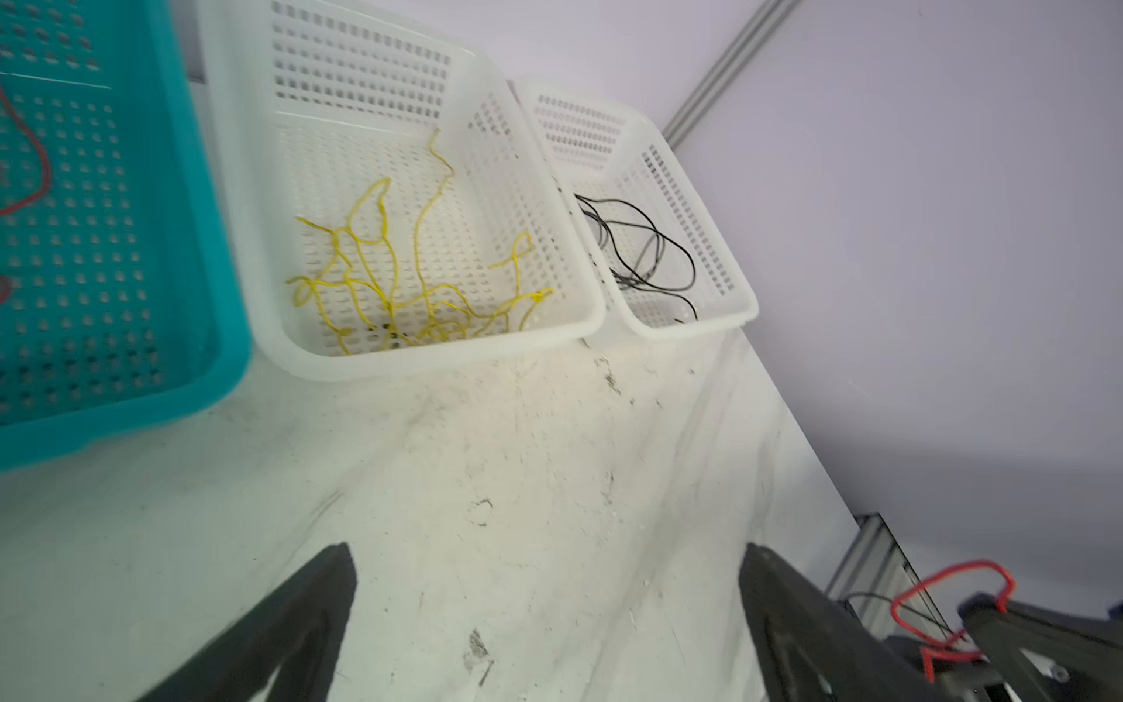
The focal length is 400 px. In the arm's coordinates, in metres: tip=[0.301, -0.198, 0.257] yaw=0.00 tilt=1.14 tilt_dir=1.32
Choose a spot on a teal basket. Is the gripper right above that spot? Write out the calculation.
Teal basket: at (123, 317)
Spot straight below the gripper: (377, 618)
Gap right in the image ≈ -0.201 m
Gap up in the image ≈ 0.157 m
Image right, in the arm's axes = (cos(yaw), sin(yaw)) = (cos(0.00), sin(0.00)) = (1.000, 0.000)
Image up, in the arm's axes = (-sin(yaw), cos(yaw)) = (0.000, 1.000)
Move = gap right × image right + gap up × image up = -0.201 × (1.000, 0.000) + 0.157 × (0.000, 1.000) = (-0.201, 0.157) m
Goal = tip + move = (0.301, -0.198) + (-0.201, 0.157) = (0.100, -0.041) m
Distance to move = √((-0.201)² + 0.157²) = 0.255 m
Lined up (within 0.02 m)? 0.255 ≥ 0.02, so no
